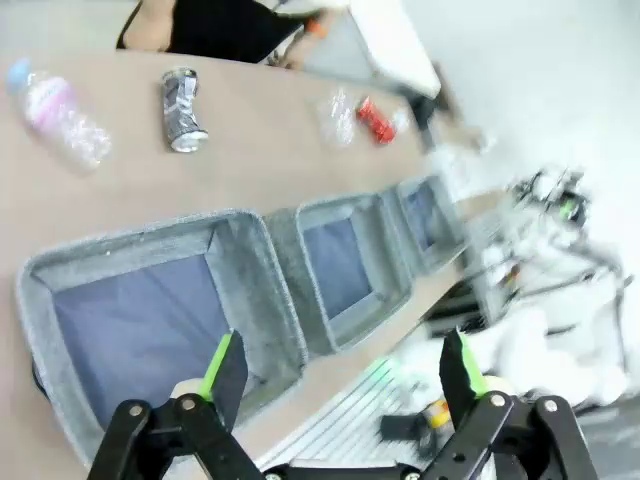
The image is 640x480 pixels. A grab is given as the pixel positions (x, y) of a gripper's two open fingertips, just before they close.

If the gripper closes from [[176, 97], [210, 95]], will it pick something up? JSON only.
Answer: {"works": false, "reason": "finger_hits_object"}

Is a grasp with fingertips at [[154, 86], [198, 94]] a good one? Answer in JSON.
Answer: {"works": true}

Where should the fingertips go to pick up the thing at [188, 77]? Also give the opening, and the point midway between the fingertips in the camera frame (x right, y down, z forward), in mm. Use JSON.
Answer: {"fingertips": [[154, 102], [199, 107]], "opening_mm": 73, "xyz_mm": [-197, -193, 443]}

